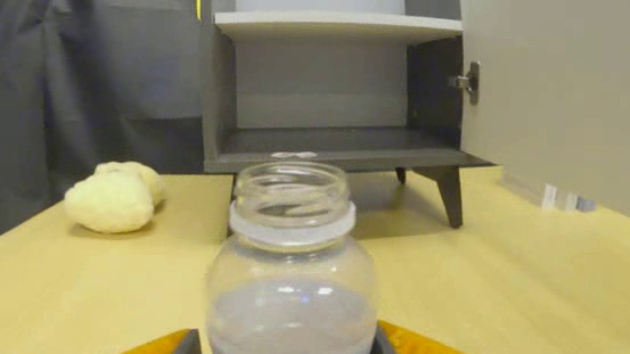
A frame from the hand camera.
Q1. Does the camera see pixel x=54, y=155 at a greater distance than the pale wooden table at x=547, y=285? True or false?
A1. True

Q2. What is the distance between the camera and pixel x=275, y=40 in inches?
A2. About 23.5 in

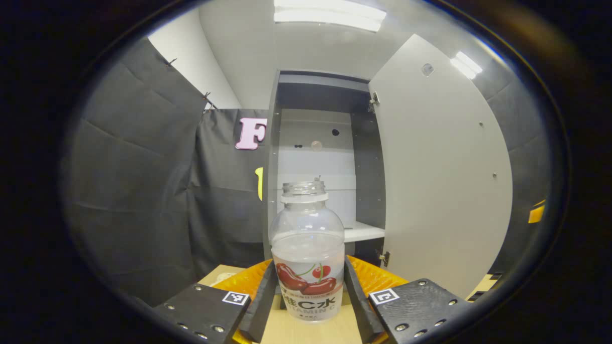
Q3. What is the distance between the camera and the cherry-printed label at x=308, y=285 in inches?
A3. About 3.4 in

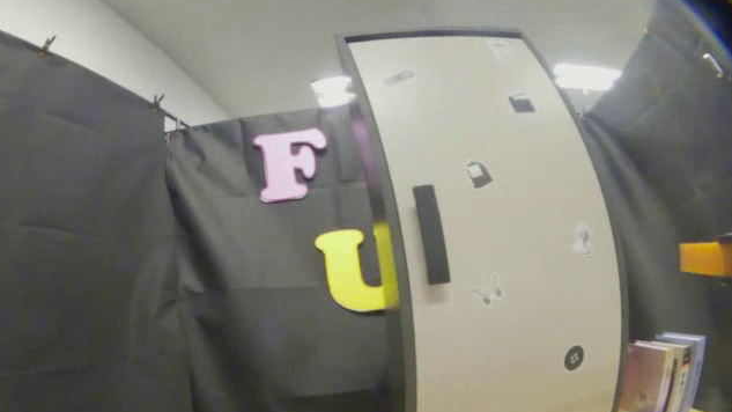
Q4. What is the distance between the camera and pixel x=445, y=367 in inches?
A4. About 19.8 in

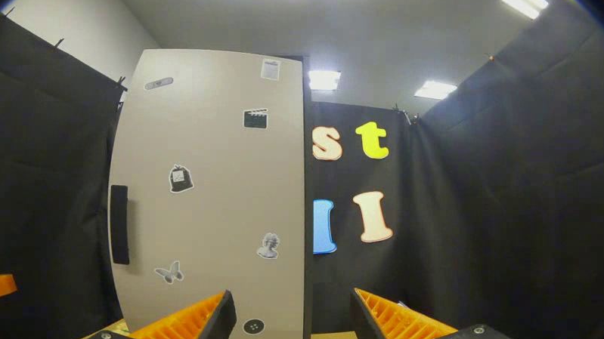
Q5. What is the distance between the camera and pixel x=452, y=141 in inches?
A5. About 38.2 in

